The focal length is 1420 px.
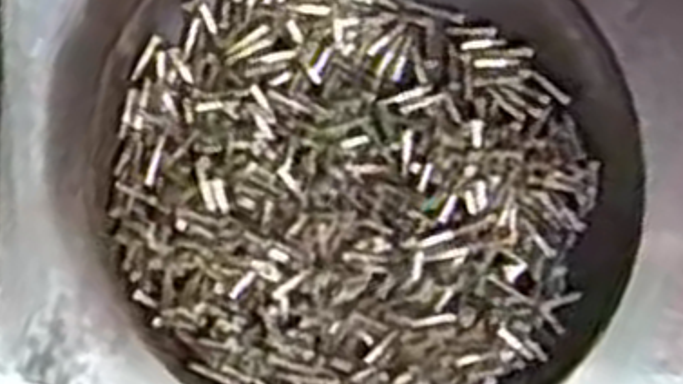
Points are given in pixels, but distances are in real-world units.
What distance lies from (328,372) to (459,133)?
62 mm

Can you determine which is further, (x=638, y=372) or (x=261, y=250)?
(x=638, y=372)

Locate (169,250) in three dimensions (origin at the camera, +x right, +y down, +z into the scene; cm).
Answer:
(-3.6, 1.2, 29.6)

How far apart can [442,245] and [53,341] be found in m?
0.087

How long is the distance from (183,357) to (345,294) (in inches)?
1.47

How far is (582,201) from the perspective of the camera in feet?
1.039

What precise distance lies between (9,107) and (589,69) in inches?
5.00

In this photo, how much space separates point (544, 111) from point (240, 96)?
68 mm

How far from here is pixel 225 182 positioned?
0.970 ft

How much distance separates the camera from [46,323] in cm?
30.1

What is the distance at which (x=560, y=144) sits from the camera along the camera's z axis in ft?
1.045

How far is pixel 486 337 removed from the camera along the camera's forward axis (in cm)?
30.6

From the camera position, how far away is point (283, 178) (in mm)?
302

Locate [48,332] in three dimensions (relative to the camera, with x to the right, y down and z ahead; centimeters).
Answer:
(-6.3, 3.0, 30.1)

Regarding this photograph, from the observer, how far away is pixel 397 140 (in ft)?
1.034

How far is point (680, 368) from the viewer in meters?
0.330

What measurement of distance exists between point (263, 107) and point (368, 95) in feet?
0.080

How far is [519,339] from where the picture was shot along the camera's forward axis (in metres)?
0.307

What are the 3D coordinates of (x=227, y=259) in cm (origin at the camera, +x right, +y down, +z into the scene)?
(-2.4, 1.4, 29.6)

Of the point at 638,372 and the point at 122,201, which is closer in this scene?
the point at 122,201
